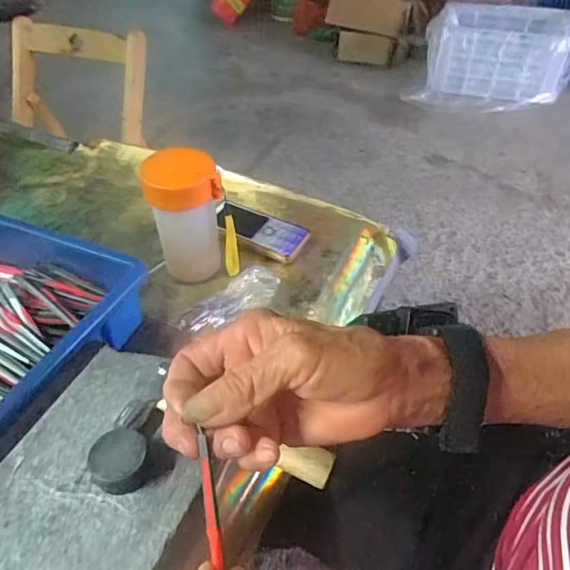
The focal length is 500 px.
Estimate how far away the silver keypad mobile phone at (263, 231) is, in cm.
58.7
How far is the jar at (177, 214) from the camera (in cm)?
50.9
